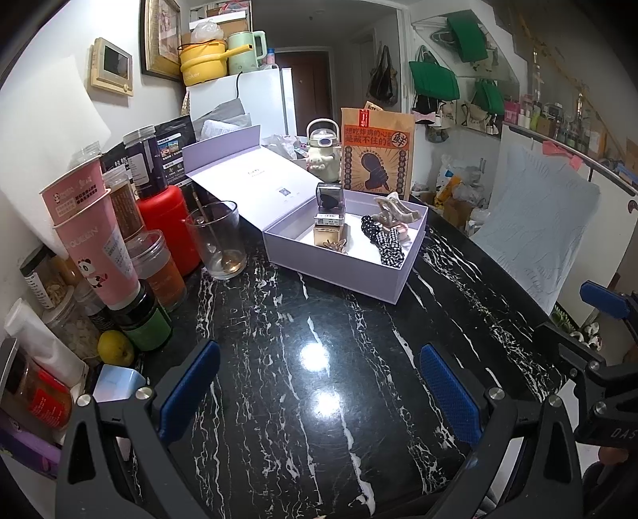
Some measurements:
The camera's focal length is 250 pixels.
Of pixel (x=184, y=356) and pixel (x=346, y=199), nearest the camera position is pixel (x=184, y=356).
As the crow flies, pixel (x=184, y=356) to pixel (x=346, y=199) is 43.6 cm.
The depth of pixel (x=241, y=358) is 27.1 cm.
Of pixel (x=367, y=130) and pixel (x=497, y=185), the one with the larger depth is pixel (x=497, y=185).
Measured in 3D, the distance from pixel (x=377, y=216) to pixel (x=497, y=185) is 163.8 cm.
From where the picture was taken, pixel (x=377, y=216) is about 45.4 cm away.
